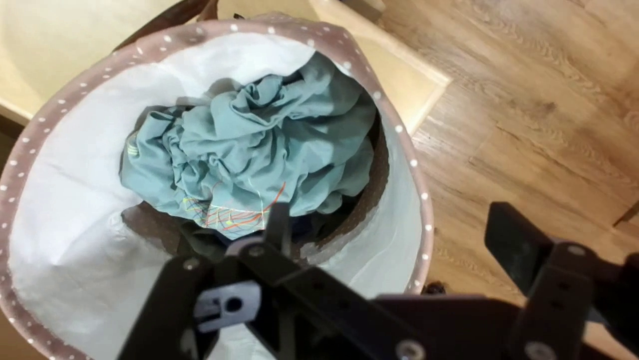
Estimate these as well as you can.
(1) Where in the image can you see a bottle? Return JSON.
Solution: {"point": null}
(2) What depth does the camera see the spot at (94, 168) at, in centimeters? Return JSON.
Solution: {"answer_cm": 36.4}
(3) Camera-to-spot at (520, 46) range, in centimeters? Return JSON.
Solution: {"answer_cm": 111.6}
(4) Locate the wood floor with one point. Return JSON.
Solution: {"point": [524, 135]}
